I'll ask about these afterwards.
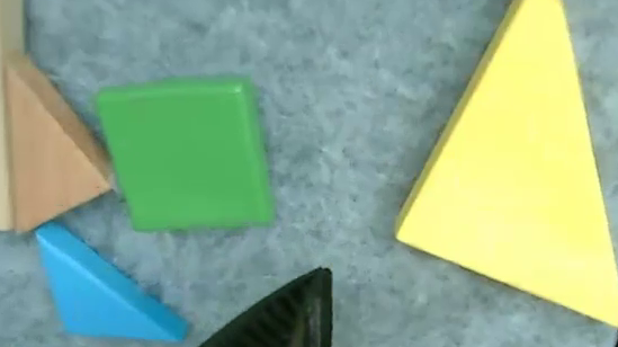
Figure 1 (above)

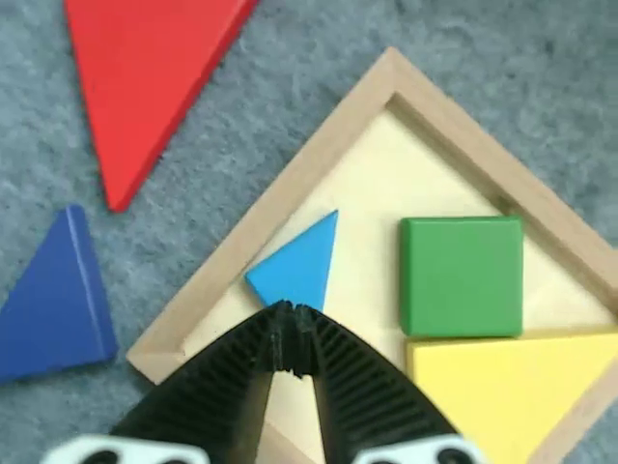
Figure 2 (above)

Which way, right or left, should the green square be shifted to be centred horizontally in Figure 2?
Left.
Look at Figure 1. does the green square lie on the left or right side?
Left.
